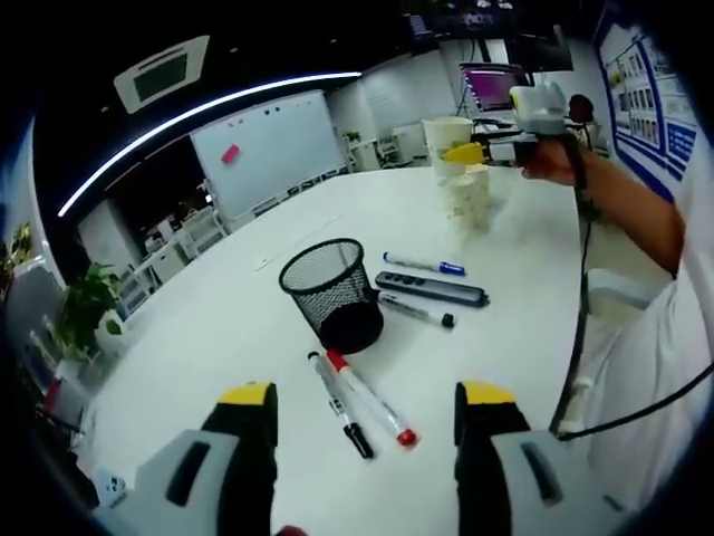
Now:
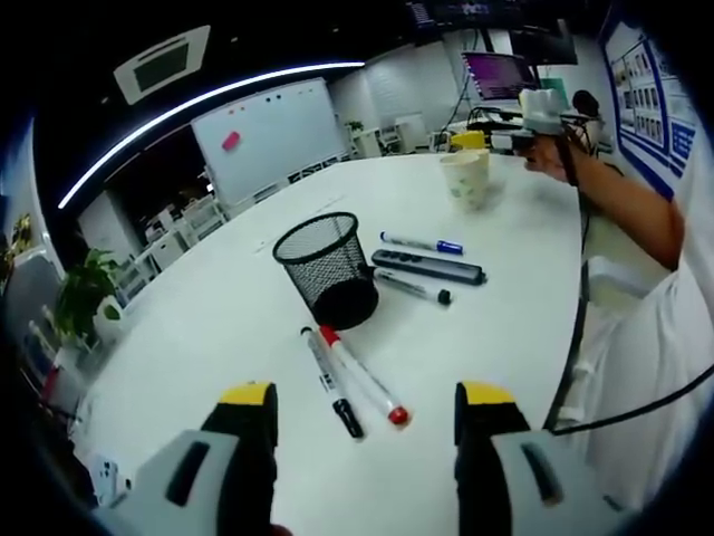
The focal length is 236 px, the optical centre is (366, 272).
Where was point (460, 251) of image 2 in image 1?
[462, 273]
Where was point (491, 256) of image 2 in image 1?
[492, 277]
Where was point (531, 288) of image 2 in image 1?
[532, 309]
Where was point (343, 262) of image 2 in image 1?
[348, 289]
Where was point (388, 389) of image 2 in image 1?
[396, 412]
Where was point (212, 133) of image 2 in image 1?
[211, 146]
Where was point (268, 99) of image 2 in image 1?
[267, 112]
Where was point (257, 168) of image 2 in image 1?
[256, 181]
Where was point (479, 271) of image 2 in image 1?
[481, 294]
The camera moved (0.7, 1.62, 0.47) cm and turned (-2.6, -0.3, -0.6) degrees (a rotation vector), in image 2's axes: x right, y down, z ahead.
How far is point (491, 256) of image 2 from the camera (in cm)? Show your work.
In image 1: (492, 277)
Lens distortion: too large to triangulate
Estimated depth ~ 26.9 cm
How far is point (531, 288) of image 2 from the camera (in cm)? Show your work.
In image 1: (532, 309)
Lens distortion: too large to triangulate
Estimated depth ~ 20.6 cm
